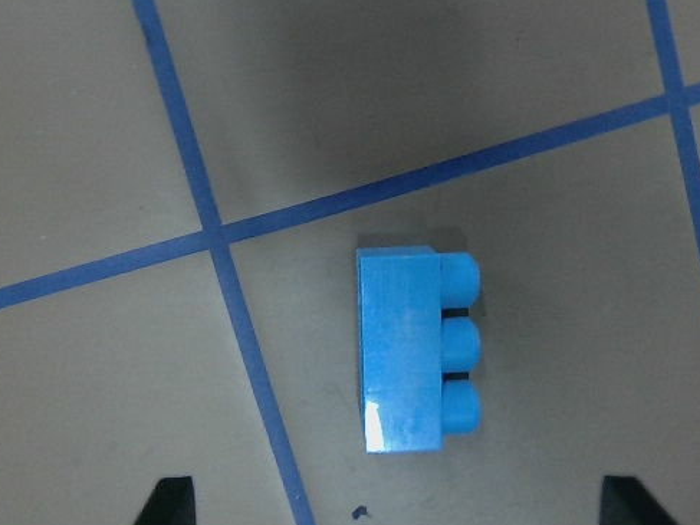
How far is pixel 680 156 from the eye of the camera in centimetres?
33.5

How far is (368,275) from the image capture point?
30.7cm

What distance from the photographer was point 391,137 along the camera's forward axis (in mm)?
328

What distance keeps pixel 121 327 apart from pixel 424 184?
6.65 inches

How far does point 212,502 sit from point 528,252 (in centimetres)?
21.1

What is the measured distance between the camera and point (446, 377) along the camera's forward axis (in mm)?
344

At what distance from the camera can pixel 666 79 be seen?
0.329 metres

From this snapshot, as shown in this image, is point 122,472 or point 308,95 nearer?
point 308,95

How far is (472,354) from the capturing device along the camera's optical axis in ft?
1.051

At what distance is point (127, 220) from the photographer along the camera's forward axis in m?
0.330

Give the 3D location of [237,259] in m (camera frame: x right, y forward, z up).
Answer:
(-0.056, 0.335, 0.001)

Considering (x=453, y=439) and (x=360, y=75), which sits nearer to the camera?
(x=360, y=75)

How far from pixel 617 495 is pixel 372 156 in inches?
8.69

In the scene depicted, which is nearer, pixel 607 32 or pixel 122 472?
pixel 607 32

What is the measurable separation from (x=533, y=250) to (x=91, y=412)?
242mm

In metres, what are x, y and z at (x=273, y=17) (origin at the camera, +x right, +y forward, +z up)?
(-0.037, 0.317, 0.117)

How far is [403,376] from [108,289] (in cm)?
15.3

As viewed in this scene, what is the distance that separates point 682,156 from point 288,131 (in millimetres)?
198

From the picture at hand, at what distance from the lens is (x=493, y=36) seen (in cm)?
32.2

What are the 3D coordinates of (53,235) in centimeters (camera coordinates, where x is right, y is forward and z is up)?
(-14.6, 33.0, 1.4)

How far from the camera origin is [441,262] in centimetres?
31.4
